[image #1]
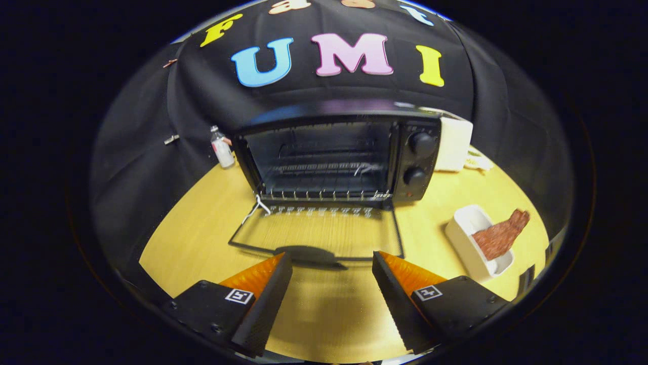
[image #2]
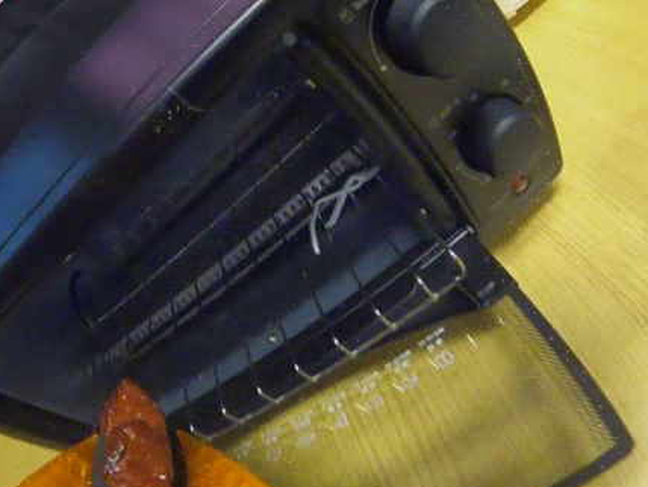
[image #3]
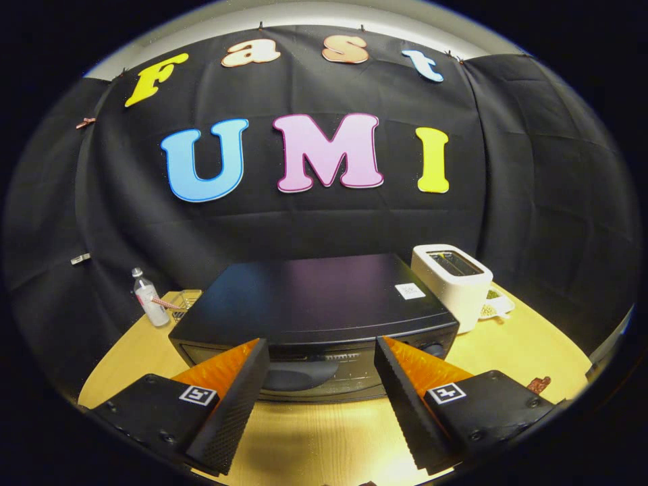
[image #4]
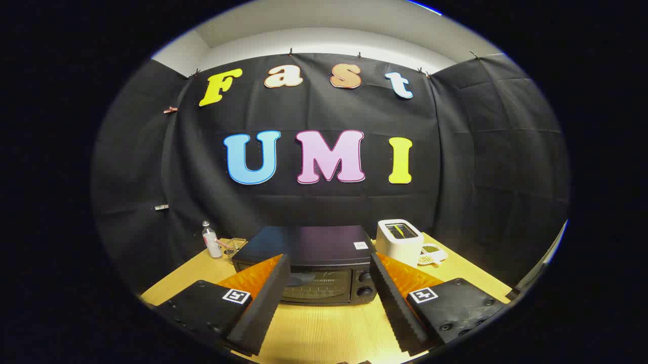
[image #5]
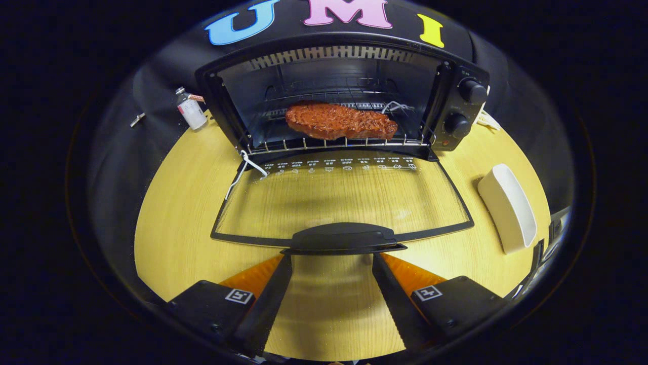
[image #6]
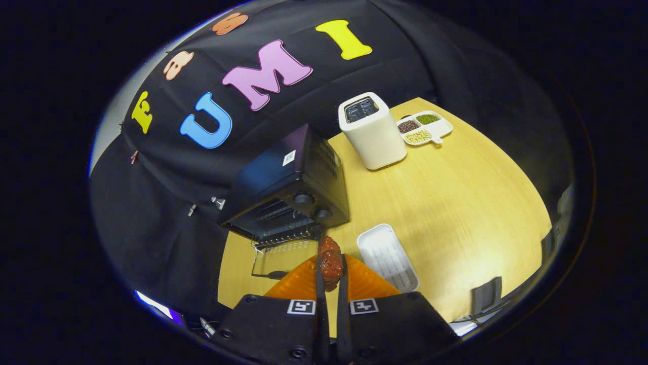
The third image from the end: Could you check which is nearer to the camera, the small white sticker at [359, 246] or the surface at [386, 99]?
small white sticker at [359, 246]
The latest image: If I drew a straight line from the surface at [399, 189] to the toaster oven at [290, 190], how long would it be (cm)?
24.8
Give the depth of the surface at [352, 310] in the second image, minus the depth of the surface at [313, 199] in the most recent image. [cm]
-6.9
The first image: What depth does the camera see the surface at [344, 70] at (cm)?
54.9
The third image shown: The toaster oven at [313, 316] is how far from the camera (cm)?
21.5
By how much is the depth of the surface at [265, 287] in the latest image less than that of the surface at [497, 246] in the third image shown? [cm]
47.1
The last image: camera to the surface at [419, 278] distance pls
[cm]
21.5
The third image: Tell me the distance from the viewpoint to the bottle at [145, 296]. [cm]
38.0
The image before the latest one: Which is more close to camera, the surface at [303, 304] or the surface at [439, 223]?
surface at [303, 304]
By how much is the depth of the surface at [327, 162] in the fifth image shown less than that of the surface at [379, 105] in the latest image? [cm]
9.9
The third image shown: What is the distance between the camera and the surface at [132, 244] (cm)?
59.8
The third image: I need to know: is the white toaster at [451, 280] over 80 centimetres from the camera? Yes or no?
No.
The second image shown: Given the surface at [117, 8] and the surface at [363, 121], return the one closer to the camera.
surface at [363, 121]
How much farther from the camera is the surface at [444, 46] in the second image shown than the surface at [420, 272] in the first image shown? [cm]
5.9
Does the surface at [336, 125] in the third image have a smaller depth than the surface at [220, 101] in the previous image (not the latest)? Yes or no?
No.
